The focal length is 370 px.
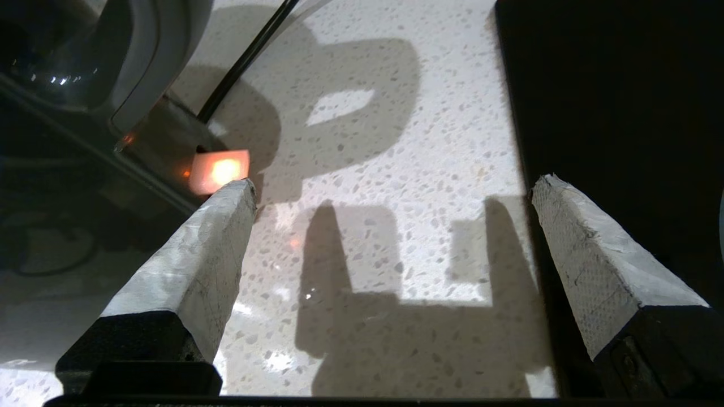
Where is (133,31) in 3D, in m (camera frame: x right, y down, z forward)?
(-0.050, -0.038, 0.080)

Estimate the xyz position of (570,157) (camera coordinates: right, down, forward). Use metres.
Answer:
(0.093, -0.021, 0.164)

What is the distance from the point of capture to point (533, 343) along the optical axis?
0.447ft

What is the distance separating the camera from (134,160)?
0.370 ft

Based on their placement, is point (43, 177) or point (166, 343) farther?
point (43, 177)

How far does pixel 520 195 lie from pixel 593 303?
0.084 meters

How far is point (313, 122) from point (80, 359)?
0.160 m

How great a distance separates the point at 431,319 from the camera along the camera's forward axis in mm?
147

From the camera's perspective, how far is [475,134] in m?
0.181

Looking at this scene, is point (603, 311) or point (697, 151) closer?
point (603, 311)

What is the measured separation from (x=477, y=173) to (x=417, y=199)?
0.030 m

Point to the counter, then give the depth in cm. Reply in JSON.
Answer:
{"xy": [373, 169], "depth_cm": 18.3}

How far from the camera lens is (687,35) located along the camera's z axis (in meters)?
0.182

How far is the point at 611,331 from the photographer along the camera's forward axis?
7.9 cm

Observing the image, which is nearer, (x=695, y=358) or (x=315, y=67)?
(x=695, y=358)

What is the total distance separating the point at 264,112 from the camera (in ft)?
0.694

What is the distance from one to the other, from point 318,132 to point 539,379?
15.1 centimetres

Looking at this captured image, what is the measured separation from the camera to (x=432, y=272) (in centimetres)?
15.6
